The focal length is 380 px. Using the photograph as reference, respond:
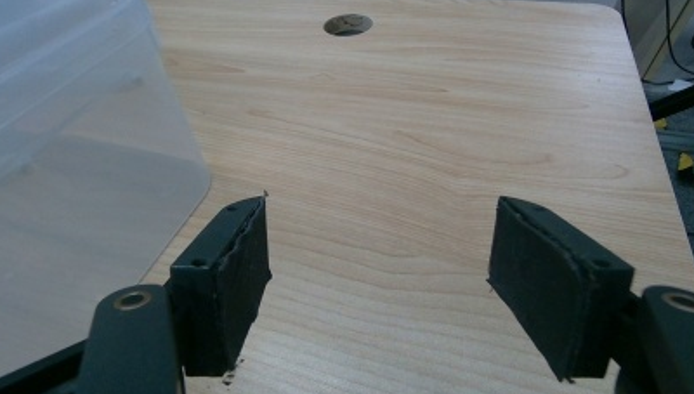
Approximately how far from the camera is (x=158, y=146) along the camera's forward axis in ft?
0.632

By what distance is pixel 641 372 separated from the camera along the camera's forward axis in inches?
2.45

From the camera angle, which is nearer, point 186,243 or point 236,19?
point 186,243

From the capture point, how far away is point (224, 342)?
6.9 cm

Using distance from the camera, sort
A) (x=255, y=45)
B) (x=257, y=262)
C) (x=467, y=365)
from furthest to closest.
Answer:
(x=255, y=45) → (x=467, y=365) → (x=257, y=262)

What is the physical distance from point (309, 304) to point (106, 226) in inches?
3.96

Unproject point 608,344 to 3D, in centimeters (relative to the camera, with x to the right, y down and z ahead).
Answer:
(4.8, 2.7, 6.9)

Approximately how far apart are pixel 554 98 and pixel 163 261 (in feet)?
0.924

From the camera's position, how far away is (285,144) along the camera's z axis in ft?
0.859

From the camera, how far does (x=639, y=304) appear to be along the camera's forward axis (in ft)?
0.214

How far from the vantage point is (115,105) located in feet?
0.533

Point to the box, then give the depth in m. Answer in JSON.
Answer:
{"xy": [59, 118], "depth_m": 0.141}

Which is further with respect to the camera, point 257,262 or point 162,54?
point 162,54

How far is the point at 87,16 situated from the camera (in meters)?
0.144

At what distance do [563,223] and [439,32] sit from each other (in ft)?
1.040

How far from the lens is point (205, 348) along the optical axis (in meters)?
0.069

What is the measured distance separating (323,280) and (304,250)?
2.1 cm

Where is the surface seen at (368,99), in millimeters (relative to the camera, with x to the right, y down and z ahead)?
(17, -75, 291)
